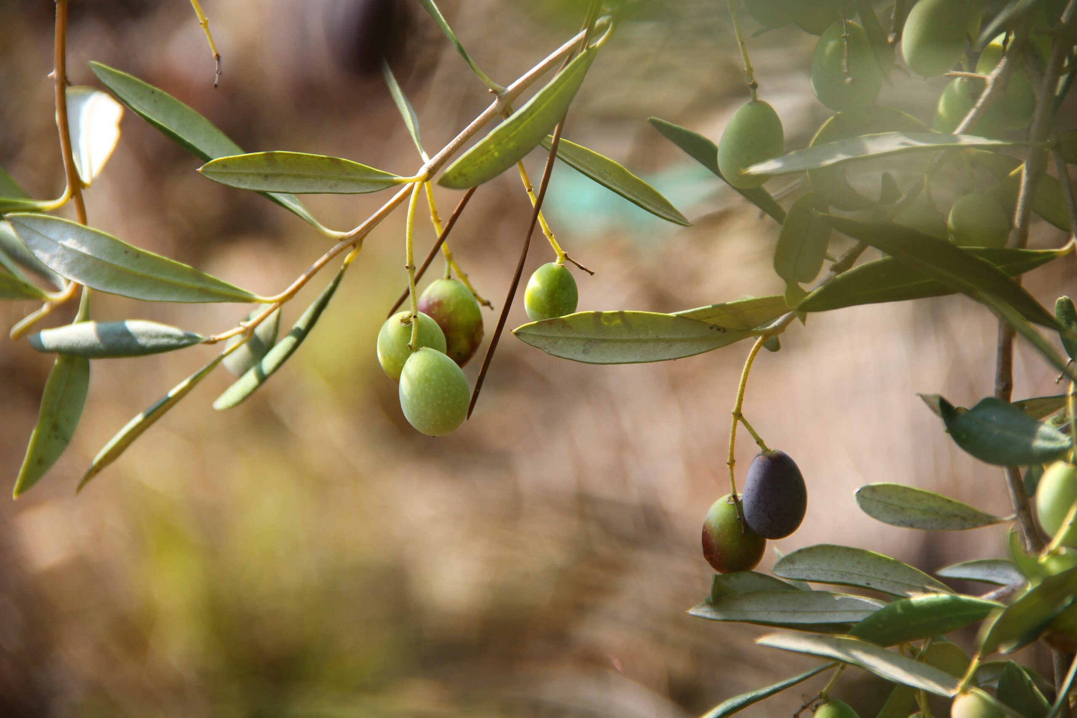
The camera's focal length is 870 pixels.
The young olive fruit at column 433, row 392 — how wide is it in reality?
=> 0.6 in
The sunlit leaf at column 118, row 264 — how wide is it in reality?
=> 0.5 in
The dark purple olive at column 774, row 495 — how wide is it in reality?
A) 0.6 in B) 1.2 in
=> A)
